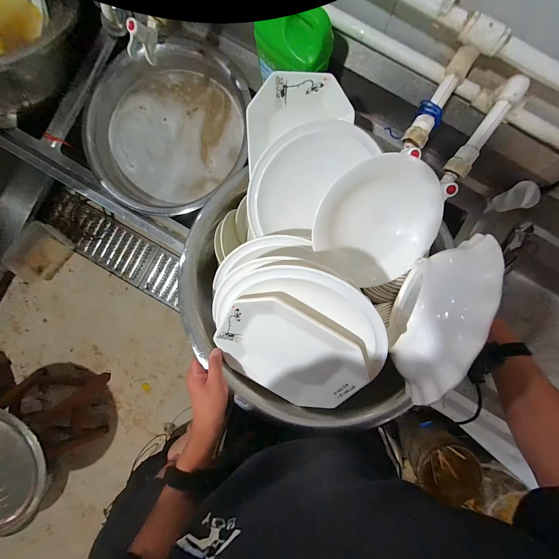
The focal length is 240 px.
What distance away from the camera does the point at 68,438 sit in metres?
1.49

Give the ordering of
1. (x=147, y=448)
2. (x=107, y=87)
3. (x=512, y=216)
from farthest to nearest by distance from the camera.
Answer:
(x=147, y=448) > (x=107, y=87) > (x=512, y=216)

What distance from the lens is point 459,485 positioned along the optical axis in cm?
118.7

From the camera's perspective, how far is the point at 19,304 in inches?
58.65

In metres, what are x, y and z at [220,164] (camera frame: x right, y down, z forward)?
(-0.174, -0.337, 0.714)

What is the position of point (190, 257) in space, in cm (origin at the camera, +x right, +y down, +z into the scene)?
(-17.5, -4.4, 47.7)

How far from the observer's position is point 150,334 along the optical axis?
1498mm

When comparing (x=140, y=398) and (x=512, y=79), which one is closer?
(x=512, y=79)

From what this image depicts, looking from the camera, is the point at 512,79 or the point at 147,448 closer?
the point at 512,79

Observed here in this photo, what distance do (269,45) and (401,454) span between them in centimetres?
173.0

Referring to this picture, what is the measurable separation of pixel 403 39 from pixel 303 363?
658 millimetres

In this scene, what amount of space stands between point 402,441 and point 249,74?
1712 millimetres

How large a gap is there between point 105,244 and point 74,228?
0.23 m

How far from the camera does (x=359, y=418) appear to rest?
46.8 cm

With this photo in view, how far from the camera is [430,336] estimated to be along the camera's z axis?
0.33 metres

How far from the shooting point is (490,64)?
45.6 centimetres

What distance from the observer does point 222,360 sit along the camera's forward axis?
0.46 meters

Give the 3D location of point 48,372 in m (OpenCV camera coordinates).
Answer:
(-1.415, 0.566, 1.484)

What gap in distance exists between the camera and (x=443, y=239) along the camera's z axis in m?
0.52

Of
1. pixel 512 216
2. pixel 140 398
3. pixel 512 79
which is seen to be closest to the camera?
pixel 512 79

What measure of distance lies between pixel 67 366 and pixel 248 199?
1802mm

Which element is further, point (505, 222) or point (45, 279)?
point (45, 279)

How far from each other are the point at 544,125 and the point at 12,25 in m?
1.43
